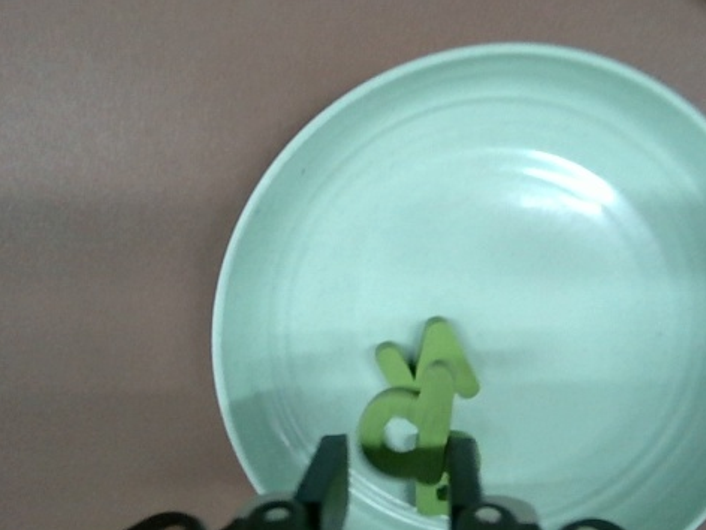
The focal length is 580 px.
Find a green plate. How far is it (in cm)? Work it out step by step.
Location: (528, 195)
Opposite edges: (481, 451), (543, 46)
Size in the image = √((543 − 481)² + (451 − 46)²) = 410 px
Real size ≈ 14.7 cm
Distance = focal length × real size ÷ size in the image = 580 × 14.7 ÷ 410 = 20.8 cm
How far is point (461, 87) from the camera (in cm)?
19.1
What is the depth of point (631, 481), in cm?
22.6
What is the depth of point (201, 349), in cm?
21.4
